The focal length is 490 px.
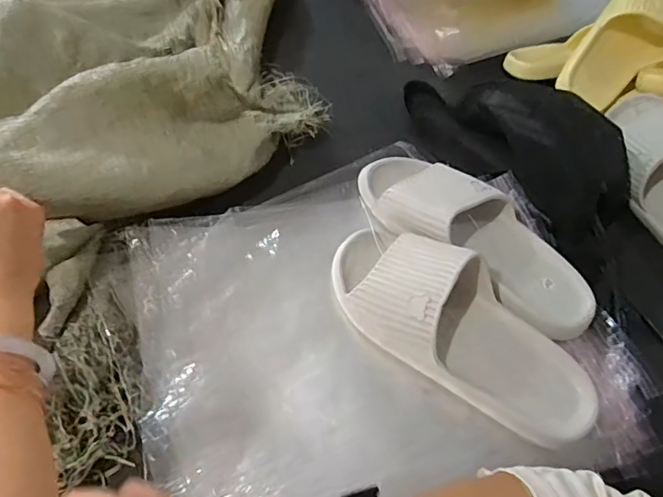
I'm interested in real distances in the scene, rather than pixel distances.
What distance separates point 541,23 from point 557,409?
70.8 cm

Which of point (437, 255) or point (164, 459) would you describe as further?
point (437, 255)

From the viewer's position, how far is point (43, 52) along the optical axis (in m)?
0.597

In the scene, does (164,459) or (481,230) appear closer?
(164,459)

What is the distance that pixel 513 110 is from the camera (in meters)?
0.625

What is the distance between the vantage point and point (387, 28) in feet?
2.705

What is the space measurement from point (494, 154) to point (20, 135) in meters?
0.521

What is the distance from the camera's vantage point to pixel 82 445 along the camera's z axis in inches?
16.36

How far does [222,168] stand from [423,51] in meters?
0.410

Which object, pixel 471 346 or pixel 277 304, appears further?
pixel 277 304

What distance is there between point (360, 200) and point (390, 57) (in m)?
0.328

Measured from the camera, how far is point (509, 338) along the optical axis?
1.450 feet

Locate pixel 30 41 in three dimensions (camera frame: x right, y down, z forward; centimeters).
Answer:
(-34.8, -24.0, 58.7)

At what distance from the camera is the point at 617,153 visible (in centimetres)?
57.7

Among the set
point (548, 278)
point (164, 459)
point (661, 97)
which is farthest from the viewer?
point (661, 97)

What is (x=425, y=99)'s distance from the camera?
0.685 m

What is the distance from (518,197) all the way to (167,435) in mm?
458

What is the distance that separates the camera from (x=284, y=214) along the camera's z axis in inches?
21.31

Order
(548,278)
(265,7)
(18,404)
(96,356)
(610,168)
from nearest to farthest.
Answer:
(18,404) < (96,356) < (548,278) < (610,168) < (265,7)

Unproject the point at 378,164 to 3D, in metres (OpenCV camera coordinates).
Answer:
(0.055, -0.098, 0.576)

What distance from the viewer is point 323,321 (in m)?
0.486

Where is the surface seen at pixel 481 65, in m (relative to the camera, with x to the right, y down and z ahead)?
(0.237, -0.287, 0.771)

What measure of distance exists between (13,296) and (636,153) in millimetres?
644
